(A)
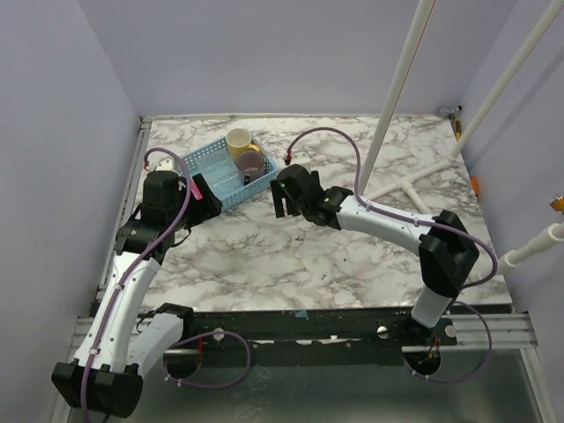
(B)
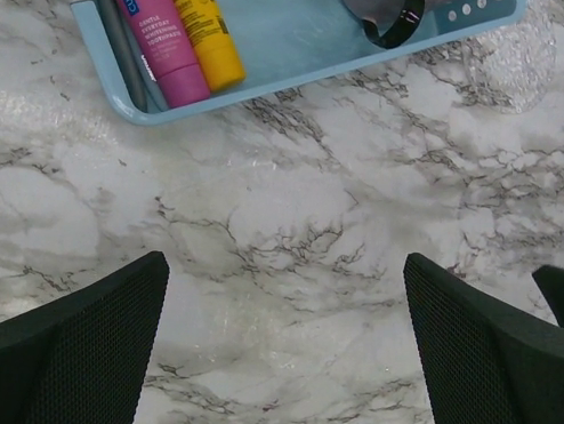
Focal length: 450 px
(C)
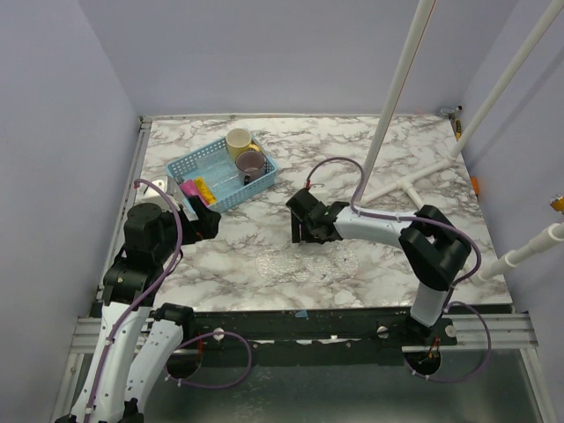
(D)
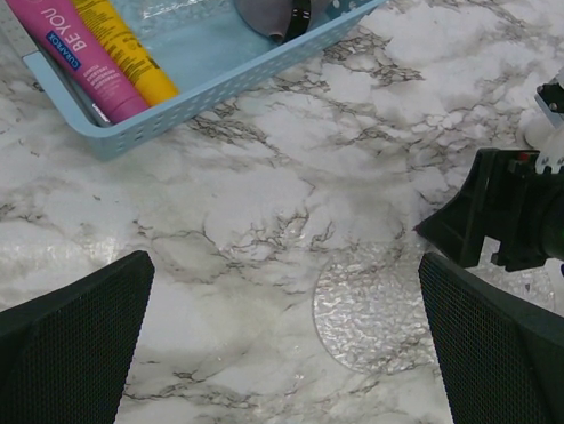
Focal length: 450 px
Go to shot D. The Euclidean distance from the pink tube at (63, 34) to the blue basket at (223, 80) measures 123 millimetres.
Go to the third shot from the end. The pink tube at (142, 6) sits 269 millimetres from the camera.
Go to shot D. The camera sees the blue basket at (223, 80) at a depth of 311 millimetres.
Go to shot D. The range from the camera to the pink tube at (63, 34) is 325 millimetres.
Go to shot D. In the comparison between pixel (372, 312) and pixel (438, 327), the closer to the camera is pixel (438, 327).
